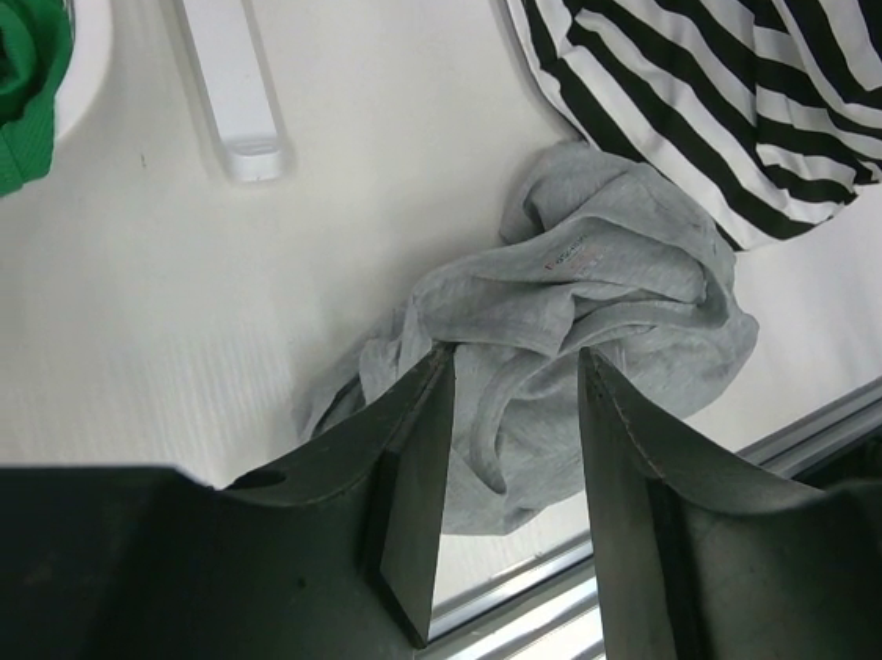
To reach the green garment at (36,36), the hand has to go left.
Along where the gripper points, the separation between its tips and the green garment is 14.5 cm.
